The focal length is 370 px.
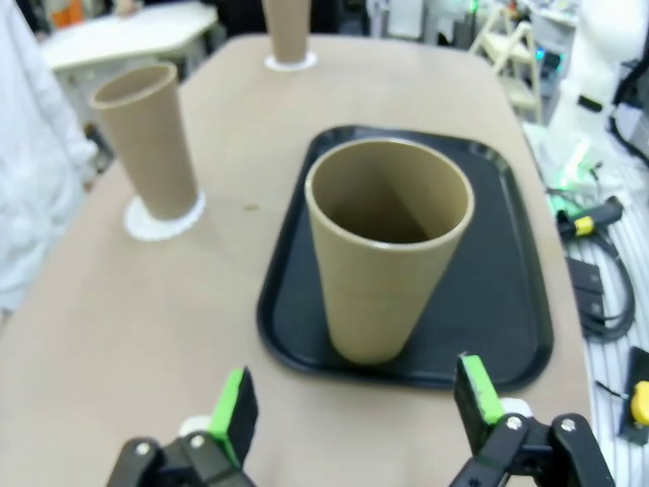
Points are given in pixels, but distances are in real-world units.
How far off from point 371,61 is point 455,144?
0.997ft

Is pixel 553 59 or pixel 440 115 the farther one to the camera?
pixel 553 59

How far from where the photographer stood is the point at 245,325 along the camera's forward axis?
309mm

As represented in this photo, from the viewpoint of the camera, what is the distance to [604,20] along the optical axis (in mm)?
395

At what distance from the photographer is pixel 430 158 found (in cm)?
20.6

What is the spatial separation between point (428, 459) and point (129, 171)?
0.370 meters

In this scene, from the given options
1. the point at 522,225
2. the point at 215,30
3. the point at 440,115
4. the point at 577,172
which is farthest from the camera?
the point at 215,30

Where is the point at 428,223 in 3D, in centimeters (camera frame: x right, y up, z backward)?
(6.6, 1.7, -23.2)

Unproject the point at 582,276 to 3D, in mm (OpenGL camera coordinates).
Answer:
(415, -42, -494)

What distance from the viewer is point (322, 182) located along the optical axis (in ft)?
0.662

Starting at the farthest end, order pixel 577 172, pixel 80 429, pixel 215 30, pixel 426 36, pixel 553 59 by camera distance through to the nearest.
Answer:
pixel 553 59 → pixel 426 36 → pixel 215 30 → pixel 577 172 → pixel 80 429

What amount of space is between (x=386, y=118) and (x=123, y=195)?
0.382 meters

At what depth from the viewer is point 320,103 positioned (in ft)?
1.775

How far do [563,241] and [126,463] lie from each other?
26.85 inches

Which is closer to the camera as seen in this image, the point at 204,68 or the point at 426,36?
the point at 204,68

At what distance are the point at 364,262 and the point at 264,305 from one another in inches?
6.19

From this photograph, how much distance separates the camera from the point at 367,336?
9.43 inches

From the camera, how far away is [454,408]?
0.263 m

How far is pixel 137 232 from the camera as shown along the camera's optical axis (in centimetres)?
37.4

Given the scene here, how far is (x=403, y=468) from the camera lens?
0.234 meters

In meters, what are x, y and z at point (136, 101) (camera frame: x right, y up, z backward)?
(-0.157, 0.123, -0.260)

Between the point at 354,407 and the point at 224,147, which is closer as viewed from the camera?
the point at 354,407

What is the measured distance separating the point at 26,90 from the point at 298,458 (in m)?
0.663
